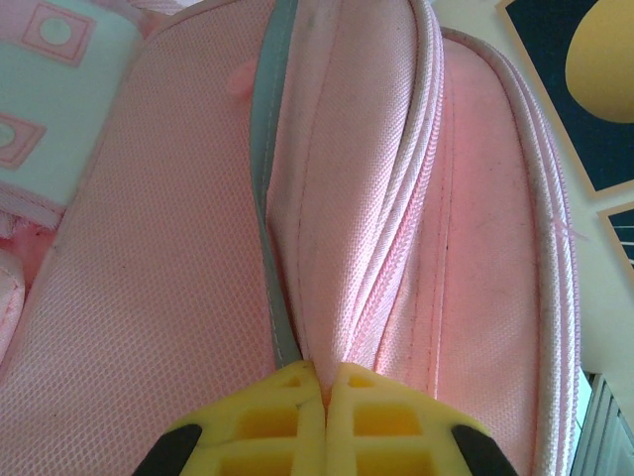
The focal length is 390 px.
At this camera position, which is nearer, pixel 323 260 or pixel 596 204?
pixel 323 260

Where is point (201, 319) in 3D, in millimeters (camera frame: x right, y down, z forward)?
(-42, 30, 146)

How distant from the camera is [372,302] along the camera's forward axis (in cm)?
10.5

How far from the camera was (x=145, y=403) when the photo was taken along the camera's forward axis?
0.14 metres

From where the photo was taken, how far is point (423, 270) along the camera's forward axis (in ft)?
0.43

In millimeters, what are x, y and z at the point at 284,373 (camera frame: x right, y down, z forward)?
(-6, 28, 83)

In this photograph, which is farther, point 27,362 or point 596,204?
point 596,204

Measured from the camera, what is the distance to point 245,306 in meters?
0.15

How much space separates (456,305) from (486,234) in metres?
0.03

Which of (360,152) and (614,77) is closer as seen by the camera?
(360,152)

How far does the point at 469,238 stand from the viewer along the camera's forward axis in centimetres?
13.7

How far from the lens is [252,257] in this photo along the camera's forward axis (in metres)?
0.15

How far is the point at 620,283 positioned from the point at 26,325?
76.2 centimetres

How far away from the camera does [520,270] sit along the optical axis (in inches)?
5.12

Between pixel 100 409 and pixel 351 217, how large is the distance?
0.11 m

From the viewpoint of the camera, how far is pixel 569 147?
23.30 inches

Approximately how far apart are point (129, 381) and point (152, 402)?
12mm

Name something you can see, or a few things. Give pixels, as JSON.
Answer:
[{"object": "grey strip", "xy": [263, 164]}]
